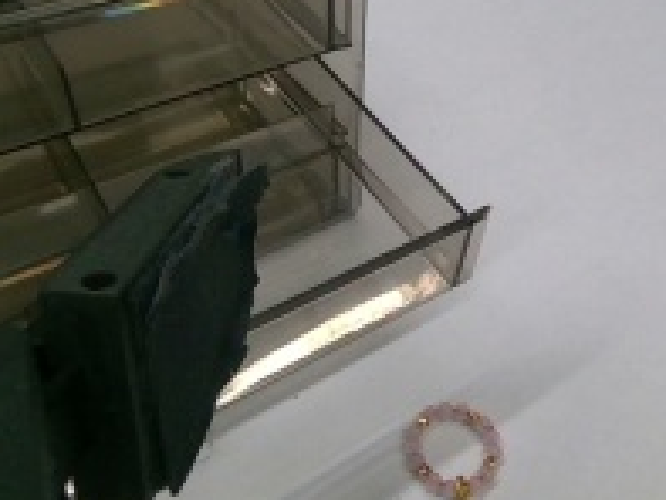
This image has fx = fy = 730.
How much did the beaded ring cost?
The photo can't tell me that.
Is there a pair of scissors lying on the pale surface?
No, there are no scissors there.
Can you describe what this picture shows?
A dark gripper is in front of a smoky see-through drawer unit with a drawer pulled out, and a ring of pink and gold beads lies on a pale surface nearby.
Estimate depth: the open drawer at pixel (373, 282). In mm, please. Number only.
171
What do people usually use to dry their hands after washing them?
A towel.
